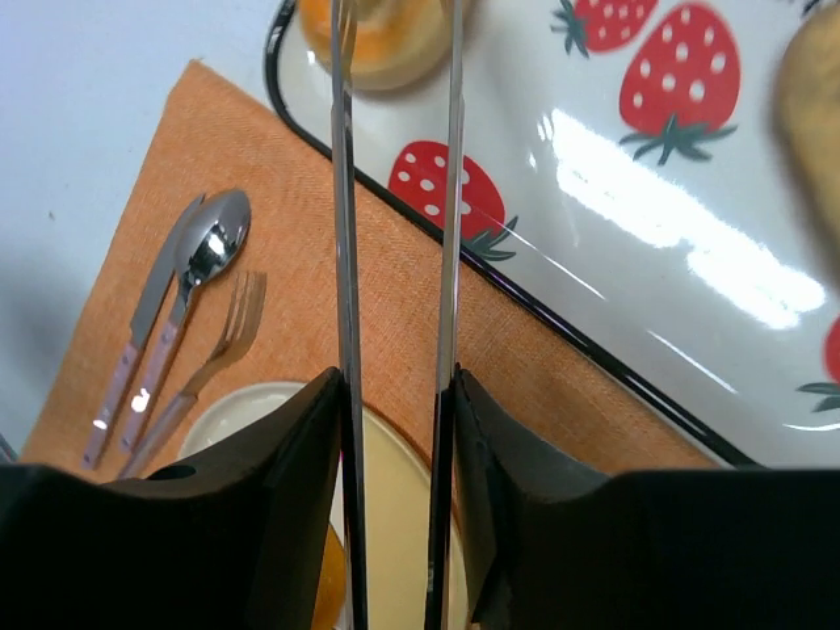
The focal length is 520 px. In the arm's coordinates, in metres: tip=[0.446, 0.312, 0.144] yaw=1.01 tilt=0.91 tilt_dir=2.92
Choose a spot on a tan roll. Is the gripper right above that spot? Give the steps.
Tan roll: pixel (817, 79)
Going straight down, the gripper lands at: (493, 349)
Offset right in the image ≈ 0.117 m
Offset up in the image ≈ 0.099 m
Image right, in the arm's axes = (cos(yaw), sin(yaw)) = (cos(1.01), sin(1.01)) = (0.532, 0.847)
Image up, in the arm's axes = (-sin(yaw), cos(yaw)) = (-0.847, 0.532)
Move = offset right × image right + offset up × image up = 0.117 × (0.532, 0.847) + 0.099 × (-0.847, 0.532) = (-0.022, 0.152) m
Target = tip + move = (0.446, 0.312) + (-0.022, 0.152) = (0.424, 0.464) m
Distance to move = √((-0.022)² + 0.152²) = 0.154 m
Lined up (within 0.02 m)? 0.154 ≥ 0.02, so no
